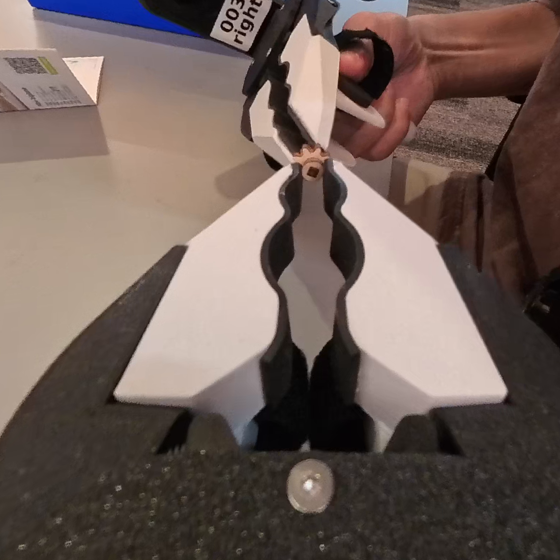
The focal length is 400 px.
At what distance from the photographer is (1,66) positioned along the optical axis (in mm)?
287

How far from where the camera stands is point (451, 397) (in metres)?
0.07

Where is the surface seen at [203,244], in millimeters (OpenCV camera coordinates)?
(-18, -10, 99)

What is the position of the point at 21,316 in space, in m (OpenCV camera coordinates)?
(-0.149, 0.016, 0.255)

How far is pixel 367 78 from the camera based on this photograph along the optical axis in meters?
0.20

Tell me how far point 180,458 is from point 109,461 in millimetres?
12

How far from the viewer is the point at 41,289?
0.26 metres

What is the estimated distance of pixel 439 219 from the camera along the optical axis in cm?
31.5

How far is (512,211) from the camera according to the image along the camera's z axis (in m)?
0.27

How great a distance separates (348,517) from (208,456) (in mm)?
19

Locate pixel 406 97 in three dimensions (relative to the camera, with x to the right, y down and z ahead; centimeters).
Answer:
(9.1, -13.2, 25.5)

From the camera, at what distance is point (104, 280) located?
0.27m

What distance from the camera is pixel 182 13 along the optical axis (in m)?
0.22

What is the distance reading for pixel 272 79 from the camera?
210 mm
